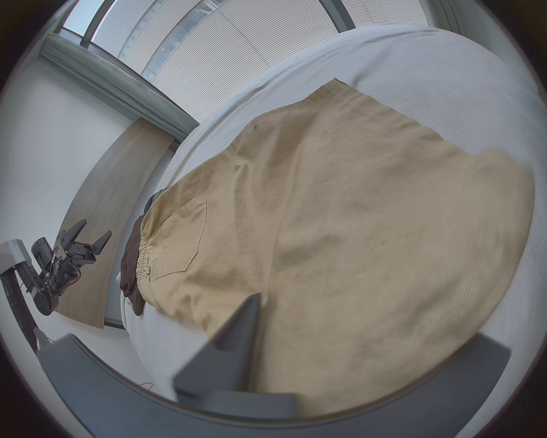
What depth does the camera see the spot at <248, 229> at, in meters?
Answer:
0.138 meters
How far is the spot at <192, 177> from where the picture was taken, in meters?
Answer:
0.228 meters
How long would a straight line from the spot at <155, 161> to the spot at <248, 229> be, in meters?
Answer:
1.278 meters
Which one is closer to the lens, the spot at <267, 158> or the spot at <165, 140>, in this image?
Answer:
the spot at <267, 158>
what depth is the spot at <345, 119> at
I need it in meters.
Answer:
0.134 meters
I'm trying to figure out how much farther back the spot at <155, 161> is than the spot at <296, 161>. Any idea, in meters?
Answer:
0.775 meters
